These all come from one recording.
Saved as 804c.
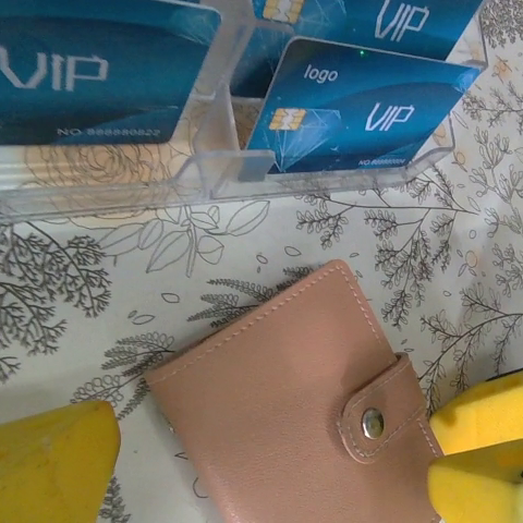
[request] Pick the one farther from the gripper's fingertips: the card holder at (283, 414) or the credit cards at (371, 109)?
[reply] credit cards
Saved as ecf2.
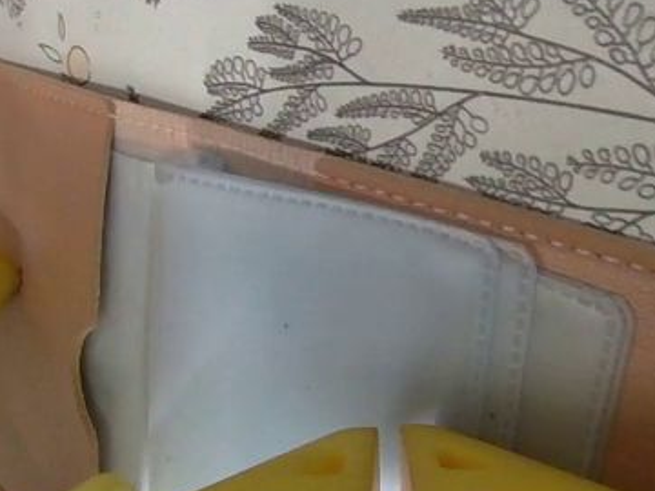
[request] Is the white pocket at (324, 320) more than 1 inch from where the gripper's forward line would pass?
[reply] Nope
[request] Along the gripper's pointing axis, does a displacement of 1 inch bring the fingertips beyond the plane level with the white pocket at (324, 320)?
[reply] Yep
